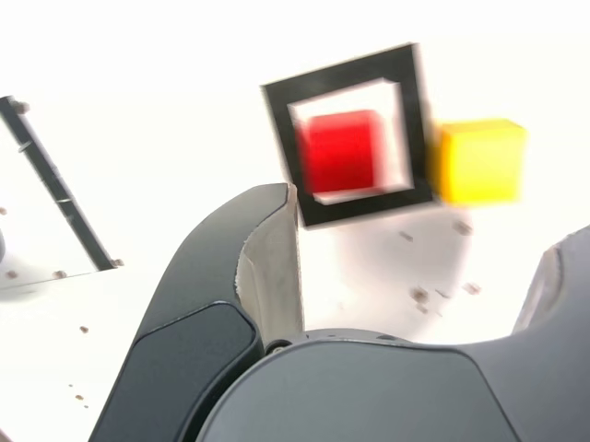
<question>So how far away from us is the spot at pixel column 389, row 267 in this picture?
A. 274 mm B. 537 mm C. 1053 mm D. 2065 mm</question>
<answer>A.</answer>
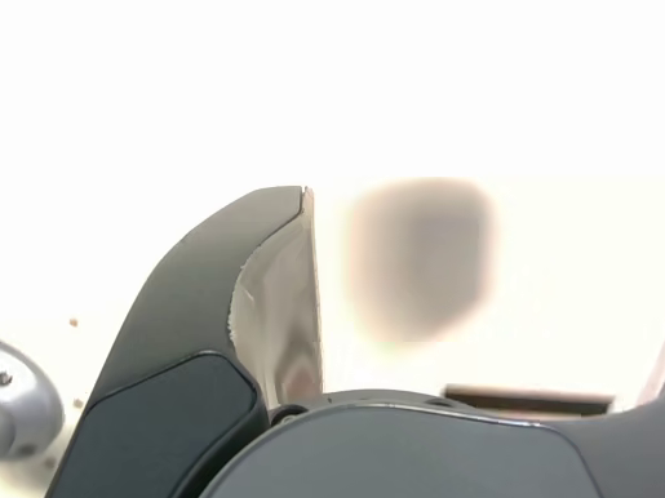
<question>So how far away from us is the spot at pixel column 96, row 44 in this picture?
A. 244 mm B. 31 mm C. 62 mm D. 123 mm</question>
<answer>A.</answer>
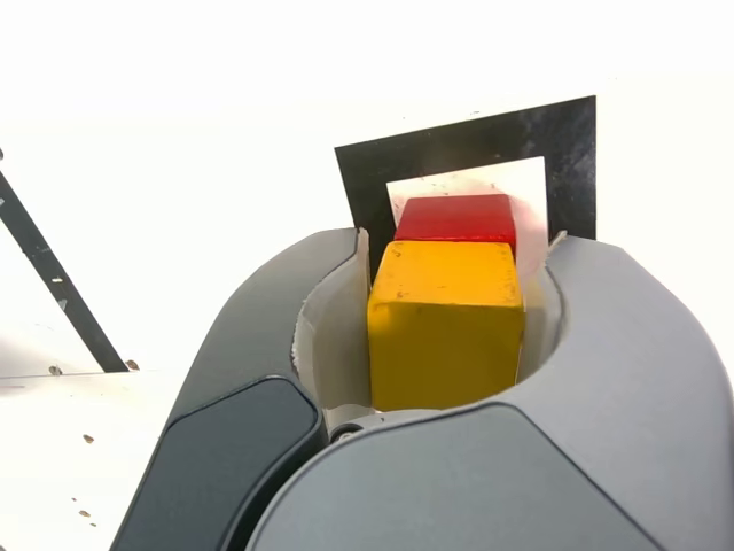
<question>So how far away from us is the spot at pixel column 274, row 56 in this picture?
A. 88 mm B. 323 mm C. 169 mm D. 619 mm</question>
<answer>C.</answer>
